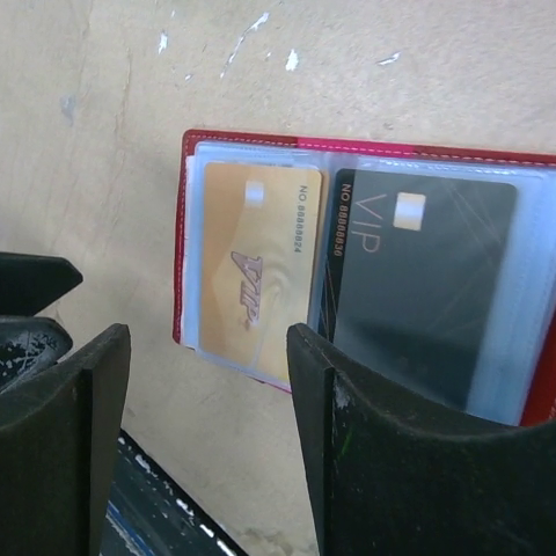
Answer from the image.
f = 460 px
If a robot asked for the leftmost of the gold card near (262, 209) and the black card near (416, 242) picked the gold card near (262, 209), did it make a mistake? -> no
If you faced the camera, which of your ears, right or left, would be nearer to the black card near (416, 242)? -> left
